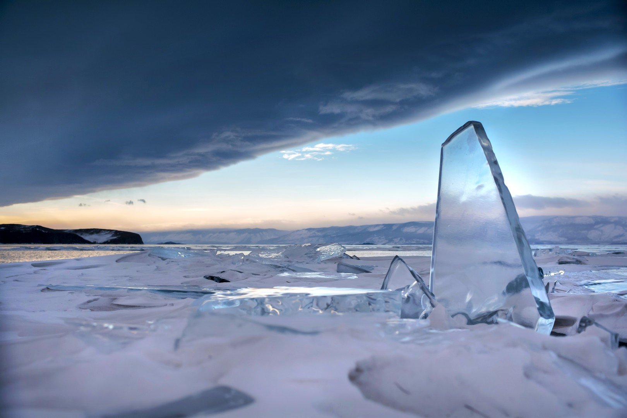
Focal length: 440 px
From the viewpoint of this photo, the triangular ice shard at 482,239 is 1.5 m away.
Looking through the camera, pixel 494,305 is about 1.4 m away.
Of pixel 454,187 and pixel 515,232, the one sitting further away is pixel 454,187.
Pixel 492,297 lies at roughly 1.4 m from the camera.
